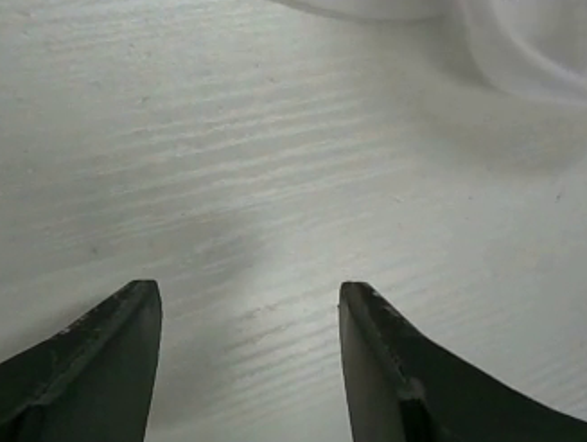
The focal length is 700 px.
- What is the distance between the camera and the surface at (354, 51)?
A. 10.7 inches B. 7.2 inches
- B. 7.2 inches
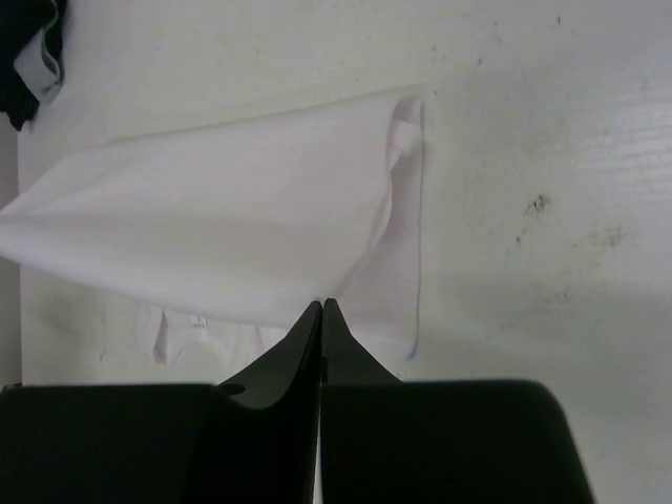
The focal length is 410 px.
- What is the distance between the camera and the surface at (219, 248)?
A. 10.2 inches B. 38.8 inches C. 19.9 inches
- A. 10.2 inches
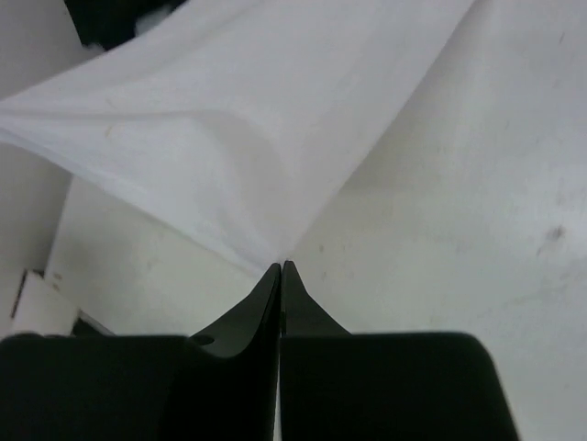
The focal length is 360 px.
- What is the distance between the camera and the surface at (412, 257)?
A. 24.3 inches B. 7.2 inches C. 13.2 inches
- C. 13.2 inches
